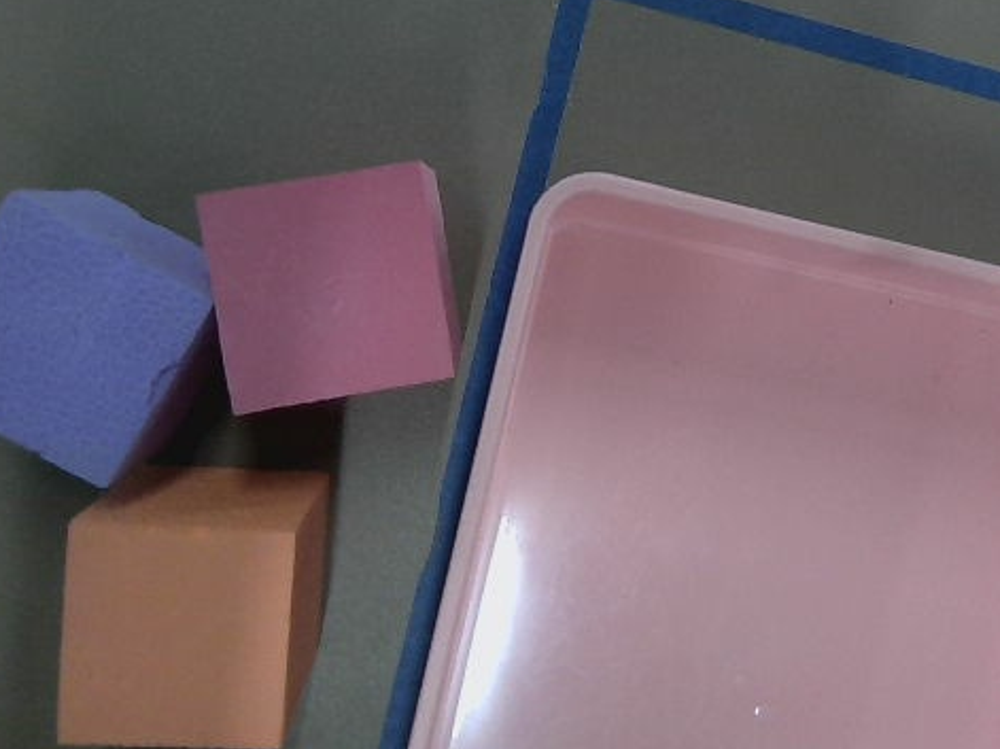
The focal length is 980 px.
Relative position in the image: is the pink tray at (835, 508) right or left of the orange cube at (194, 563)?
Right.

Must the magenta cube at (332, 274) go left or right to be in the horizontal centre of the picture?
Right.

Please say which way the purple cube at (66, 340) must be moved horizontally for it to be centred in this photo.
Right.

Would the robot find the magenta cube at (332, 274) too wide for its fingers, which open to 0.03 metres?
Yes.

